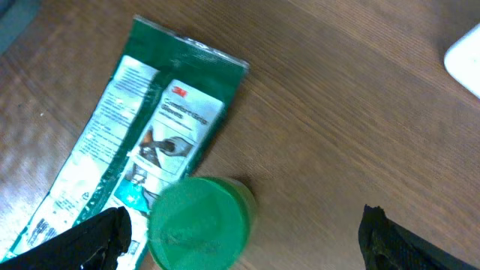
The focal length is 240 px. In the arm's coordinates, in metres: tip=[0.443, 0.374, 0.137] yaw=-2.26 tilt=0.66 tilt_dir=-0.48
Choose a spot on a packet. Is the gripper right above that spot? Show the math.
Packet: at (154, 123)
Spot straight below the gripper: (262, 201)
Error right in the picture ~ -0.107 m
Error up in the picture ~ 0.076 m
Picture right, in the arm's axes = (cos(yaw), sin(yaw)) = (cos(-2.26), sin(-2.26)) = (-0.636, -0.772)
Picture up, in the arm's axes = (-sin(yaw), cos(yaw)) = (0.772, -0.636)
Move = error right * picture right + error up * picture up = -0.107 * (-0.636, -0.772) + 0.076 * (0.772, -0.636) = (0.127, 0.034) m
Goal = tip + move = (0.443, 0.374) + (0.127, 0.034) = (0.570, 0.408) m
Distance to move = sqrt(0.127**2 + 0.034**2) = 0.131 m
Lined up (within 0.02 m)? 0.131 >= 0.02, so no
